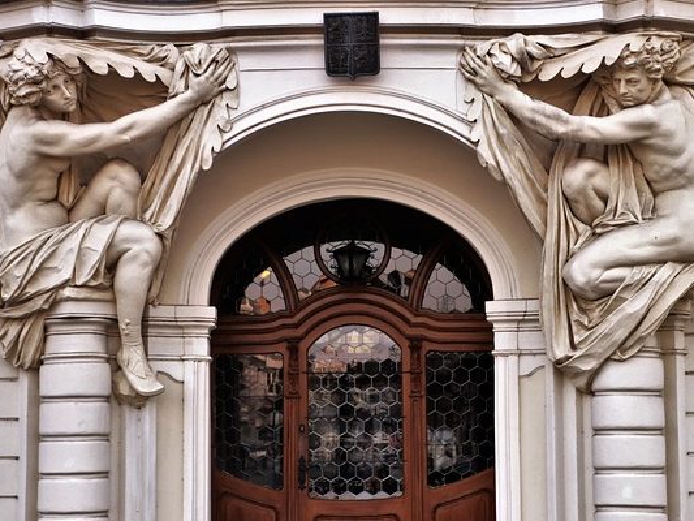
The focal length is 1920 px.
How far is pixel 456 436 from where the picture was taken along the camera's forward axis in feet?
34.3

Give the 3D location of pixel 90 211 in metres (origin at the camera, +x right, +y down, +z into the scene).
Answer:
(-1.32, -0.25, 9.84)

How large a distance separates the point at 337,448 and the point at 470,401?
770mm

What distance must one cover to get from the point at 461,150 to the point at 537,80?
65 cm

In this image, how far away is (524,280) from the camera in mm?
10172

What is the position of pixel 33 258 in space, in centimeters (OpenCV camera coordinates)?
(-158, -1, 966)

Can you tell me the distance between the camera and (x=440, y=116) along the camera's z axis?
9719 mm

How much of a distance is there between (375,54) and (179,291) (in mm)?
1686

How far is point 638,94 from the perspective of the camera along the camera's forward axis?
9.55 m

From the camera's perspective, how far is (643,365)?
9586 mm

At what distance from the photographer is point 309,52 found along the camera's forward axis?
9750 mm

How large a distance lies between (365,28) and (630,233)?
168 cm

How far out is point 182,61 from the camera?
31.9 feet

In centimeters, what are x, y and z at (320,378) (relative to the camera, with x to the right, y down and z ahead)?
(-14, 65, 1053)

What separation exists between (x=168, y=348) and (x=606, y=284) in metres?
2.34

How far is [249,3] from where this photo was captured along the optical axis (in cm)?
968

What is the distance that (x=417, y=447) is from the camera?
10422 millimetres

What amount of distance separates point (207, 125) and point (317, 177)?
2.68 ft
